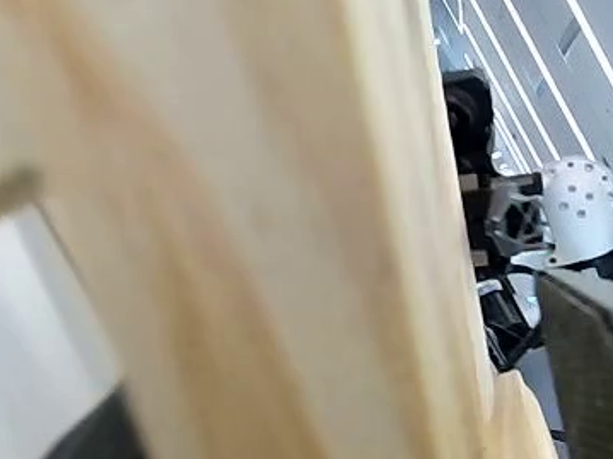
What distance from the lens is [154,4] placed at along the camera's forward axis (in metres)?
0.050

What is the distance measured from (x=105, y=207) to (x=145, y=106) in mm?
10

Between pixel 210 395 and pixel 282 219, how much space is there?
0.064 ft

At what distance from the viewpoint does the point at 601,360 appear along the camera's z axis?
0.064 meters

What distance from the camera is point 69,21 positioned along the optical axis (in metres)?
0.051

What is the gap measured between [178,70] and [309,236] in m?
0.019

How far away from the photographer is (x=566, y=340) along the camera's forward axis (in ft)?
0.251

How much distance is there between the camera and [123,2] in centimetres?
5.0

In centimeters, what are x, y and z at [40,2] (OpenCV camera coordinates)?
(-2.3, -2.0, 5.2)

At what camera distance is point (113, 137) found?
0.052 metres

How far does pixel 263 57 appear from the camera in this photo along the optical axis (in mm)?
49

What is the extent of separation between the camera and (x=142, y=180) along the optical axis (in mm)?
52

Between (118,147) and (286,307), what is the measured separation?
2.1cm

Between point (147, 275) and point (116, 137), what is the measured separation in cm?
1.3

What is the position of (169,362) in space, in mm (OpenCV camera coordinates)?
(-13, 13, 53)

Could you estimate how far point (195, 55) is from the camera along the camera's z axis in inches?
1.94

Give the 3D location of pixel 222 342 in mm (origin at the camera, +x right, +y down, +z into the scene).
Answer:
(-8, 11, 52)
